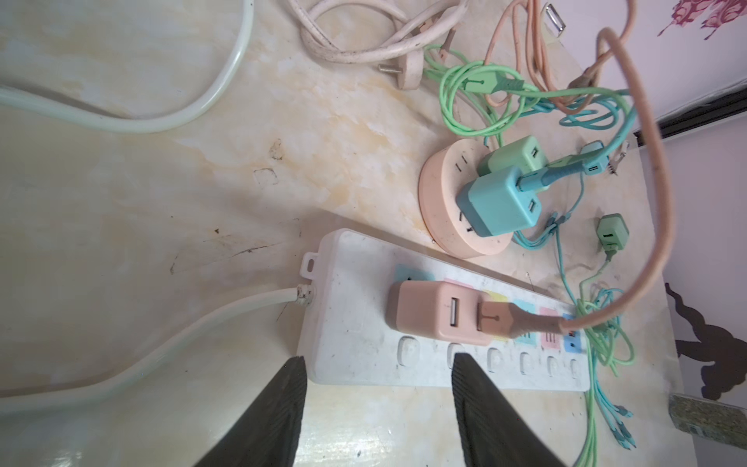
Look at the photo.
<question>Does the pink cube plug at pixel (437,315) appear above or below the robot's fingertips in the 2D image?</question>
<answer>above</answer>
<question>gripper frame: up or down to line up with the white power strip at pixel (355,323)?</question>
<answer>down</answer>
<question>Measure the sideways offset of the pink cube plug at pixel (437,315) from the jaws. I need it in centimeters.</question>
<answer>right: 2.9 cm</answer>
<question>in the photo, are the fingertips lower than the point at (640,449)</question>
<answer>no</answer>
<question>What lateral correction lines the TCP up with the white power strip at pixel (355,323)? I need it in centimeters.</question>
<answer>left: 1.1 cm</answer>
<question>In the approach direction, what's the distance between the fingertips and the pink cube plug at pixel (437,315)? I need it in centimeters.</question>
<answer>3.0 cm</answer>
